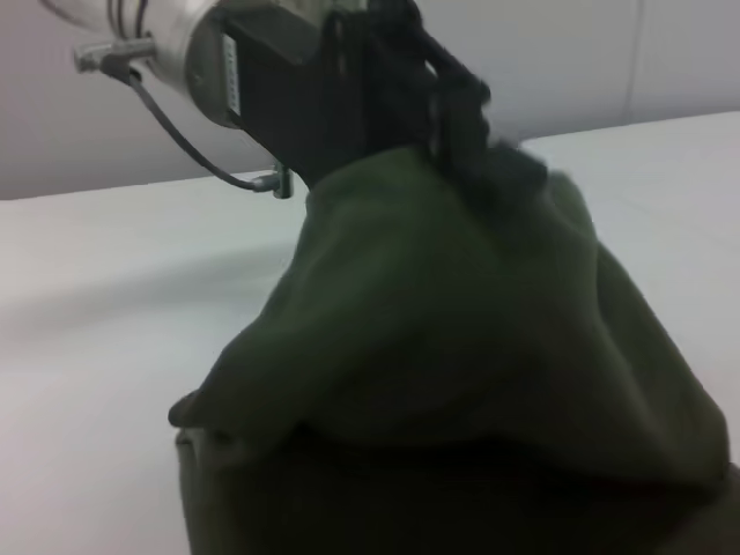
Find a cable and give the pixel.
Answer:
(184, 140)

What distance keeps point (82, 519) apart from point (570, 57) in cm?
76.9

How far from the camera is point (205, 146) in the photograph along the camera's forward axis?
2.647ft

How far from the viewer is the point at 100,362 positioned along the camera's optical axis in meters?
0.44

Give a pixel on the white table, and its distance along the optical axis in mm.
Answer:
(93, 348), 453 mm

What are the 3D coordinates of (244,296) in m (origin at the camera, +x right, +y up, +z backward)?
(-0.097, -0.012, -0.514)

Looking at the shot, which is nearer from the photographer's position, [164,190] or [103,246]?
[103,246]

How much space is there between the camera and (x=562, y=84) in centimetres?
88.7

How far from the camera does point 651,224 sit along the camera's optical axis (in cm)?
60.0

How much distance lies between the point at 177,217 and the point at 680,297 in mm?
438

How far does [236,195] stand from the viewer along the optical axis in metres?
0.71

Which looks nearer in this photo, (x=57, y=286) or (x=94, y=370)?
(x=94, y=370)

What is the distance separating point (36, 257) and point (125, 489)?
0.32 meters

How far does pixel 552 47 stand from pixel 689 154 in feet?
0.69

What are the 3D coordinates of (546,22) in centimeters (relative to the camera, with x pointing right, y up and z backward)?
(20.3, 30.8, -84.5)

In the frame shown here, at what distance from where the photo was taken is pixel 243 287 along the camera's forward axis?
527 mm

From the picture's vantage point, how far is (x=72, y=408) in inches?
15.62

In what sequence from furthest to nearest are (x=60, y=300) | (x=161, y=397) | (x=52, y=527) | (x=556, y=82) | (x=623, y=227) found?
1. (x=556, y=82)
2. (x=623, y=227)
3. (x=60, y=300)
4. (x=161, y=397)
5. (x=52, y=527)

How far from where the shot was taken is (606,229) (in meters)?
0.60

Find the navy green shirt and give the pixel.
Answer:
[464, 383]
